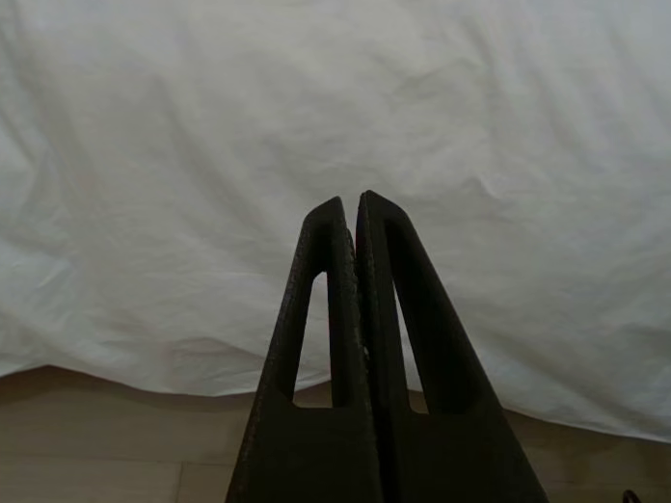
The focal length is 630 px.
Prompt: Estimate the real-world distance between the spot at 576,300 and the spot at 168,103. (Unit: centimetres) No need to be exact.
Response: I'd say 29 cm.

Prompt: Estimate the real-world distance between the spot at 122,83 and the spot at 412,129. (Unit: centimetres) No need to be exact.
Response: I'd say 18 cm.

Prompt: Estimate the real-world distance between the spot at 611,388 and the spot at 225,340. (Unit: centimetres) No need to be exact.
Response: I'd say 29 cm.

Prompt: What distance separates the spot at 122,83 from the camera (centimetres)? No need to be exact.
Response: Estimated at 37 cm.

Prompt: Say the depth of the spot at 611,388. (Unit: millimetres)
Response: The camera is 474 mm from the spot at 611,388.

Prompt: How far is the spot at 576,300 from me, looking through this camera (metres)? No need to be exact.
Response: Around 0.42 m.

